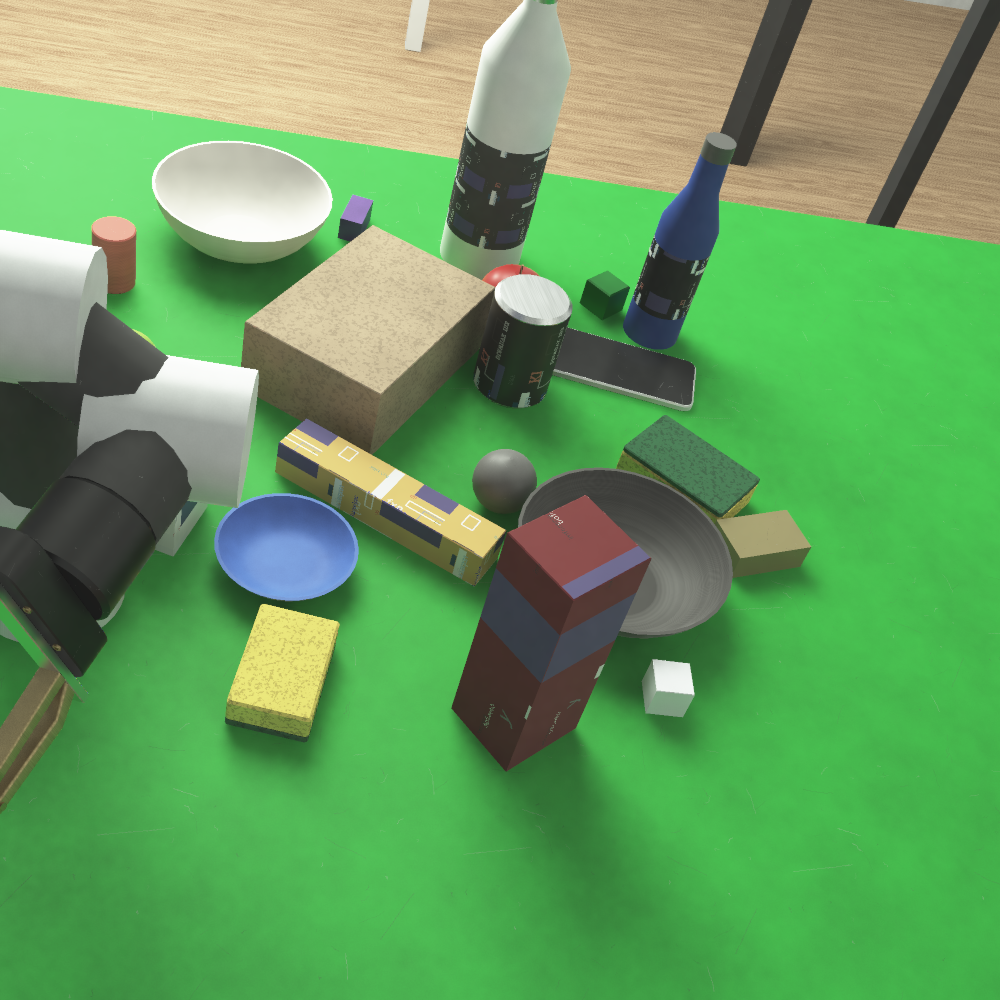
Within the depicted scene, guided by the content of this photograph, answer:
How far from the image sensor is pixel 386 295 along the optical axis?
1.181 metres

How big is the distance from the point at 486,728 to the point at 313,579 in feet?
0.636

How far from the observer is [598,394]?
127.0 centimetres

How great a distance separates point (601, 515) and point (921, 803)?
0.376 meters

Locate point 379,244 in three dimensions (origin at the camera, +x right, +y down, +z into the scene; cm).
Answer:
(-11.7, -24.8, 123.5)

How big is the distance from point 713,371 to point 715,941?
0.639 metres

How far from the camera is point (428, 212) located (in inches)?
56.34

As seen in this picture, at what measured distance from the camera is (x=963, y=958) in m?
0.912

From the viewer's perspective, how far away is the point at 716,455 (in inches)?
46.91

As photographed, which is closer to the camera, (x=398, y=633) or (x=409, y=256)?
(x=398, y=633)

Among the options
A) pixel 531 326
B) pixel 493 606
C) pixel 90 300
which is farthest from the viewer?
pixel 531 326

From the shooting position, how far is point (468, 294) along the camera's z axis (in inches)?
47.59

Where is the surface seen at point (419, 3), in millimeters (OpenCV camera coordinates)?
(-191, -1181, 3028)

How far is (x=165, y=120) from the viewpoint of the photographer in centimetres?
144.8

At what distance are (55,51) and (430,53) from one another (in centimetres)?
88.2

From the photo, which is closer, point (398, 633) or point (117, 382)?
point (117, 382)

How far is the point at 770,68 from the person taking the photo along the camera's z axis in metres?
2.884
